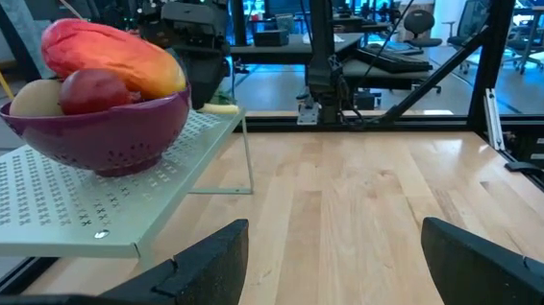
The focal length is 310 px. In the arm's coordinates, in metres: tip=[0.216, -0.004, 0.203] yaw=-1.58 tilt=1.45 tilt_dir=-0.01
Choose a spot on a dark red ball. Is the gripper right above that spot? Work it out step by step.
Dark red ball: pixel (92, 90)
Where the gripper would land: below the image
Offset right in the image ≈ -0.162 m
Offset up in the image ≈ 0.136 m
Image right, in the arm's axes = (cos(yaw), sin(yaw)) = (cos(-1.58), sin(-1.58)) = (-0.009, -1.000)
Image up, in the arm's axes = (-sin(yaw), cos(yaw)) = (1.000, -0.009)
Move = offset right · image right + offset up · image up = -0.162 · (-0.009, -1.000) + 0.136 · (1.000, -0.009) = (0.137, 0.161) m
New position = tip + move = (0.216, -0.004) + (0.137, 0.161) = (0.353, 0.157) m
Length of the move = √(0.137² + 0.161²) = 0.211 m
Lined up (within 0.02 m)? 0.211 ≥ 0.02, so no
